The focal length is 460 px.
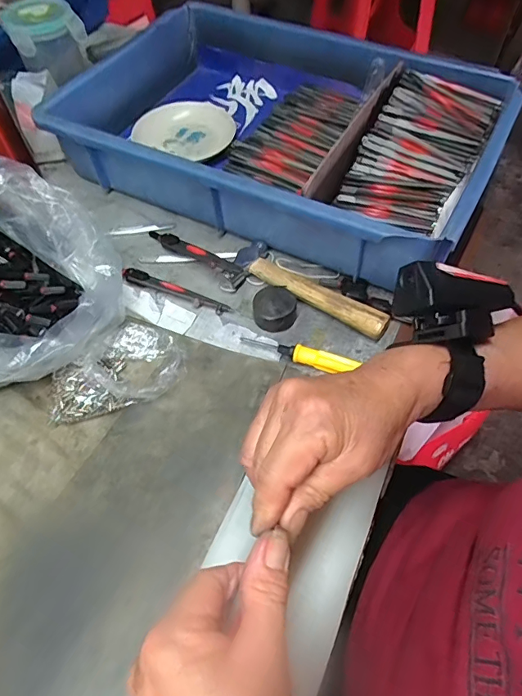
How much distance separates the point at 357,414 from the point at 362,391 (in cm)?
1.8

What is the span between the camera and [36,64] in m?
0.56

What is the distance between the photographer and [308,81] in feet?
1.97

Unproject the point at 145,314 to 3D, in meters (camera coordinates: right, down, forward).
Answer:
(-0.107, -0.031, 0.431)

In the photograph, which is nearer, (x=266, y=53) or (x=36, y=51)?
(x=36, y=51)

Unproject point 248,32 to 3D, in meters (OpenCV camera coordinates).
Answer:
(-0.016, -0.407, 0.610)

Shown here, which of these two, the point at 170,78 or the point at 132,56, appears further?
the point at 170,78

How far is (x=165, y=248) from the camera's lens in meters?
0.47

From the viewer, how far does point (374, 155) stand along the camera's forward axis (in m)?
0.50

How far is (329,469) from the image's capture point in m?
0.23

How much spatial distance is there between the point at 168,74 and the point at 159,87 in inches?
0.96

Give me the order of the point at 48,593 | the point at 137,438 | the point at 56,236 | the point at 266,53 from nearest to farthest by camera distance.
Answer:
the point at 48,593 → the point at 137,438 → the point at 56,236 → the point at 266,53

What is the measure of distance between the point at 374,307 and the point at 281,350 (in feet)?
0.30

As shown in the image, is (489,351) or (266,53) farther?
(266,53)

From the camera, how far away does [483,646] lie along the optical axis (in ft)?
0.69

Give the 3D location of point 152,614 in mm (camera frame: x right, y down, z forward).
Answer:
(-69, 170, 290)

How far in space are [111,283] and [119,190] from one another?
0.17 meters

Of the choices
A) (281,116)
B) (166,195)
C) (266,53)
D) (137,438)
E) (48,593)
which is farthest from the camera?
(266,53)

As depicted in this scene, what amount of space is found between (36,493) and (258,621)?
21.6cm

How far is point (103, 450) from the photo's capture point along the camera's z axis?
354mm

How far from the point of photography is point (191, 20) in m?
0.62

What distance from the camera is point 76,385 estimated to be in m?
0.37

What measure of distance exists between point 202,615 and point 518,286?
4.408 feet
